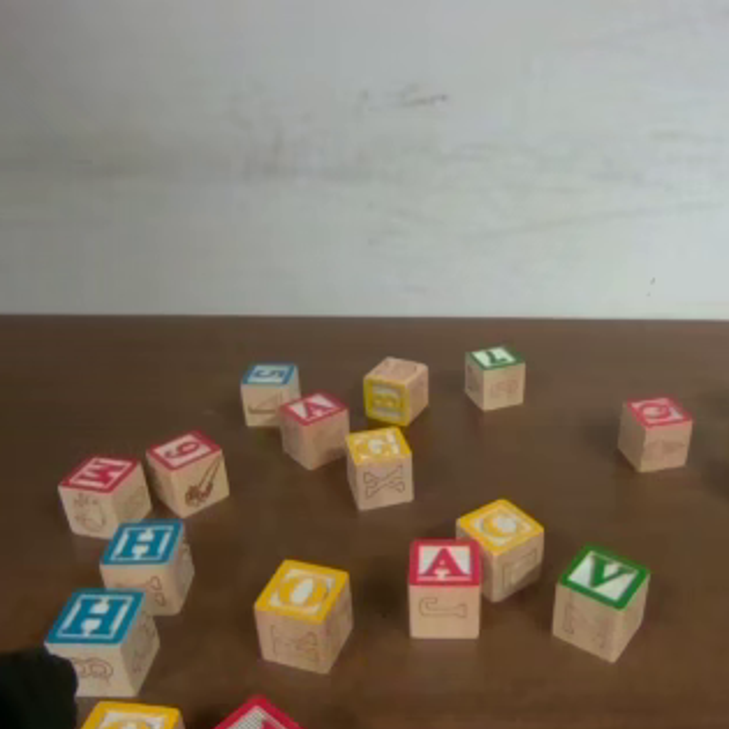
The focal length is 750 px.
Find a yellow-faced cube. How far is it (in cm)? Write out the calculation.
Location: (306, 614)
Edge pixels: (293, 665), (313, 565)
Apparent size = sqrt((313 - 293)^2 + (665 - 565)^2) = 102 px
Actual size ≈ 4.0 cm
Distance = focal length * actual size / apparent size = 750 * 4.0 / 102 = 29.4 cm
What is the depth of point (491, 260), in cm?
59.9
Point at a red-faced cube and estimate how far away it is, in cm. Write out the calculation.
Location: (105, 489)
Edge pixels: (64, 509), (143, 483)
Apparent size = sqrt((143 - 64)^2 + (509 - 483)^2) = 83 px
Actual size ≈ 3.9 cm
Distance = focal length * actual size / apparent size = 750 * 3.9 / 83 = 35.2 cm
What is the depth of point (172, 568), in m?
0.326
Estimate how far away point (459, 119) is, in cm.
54.7
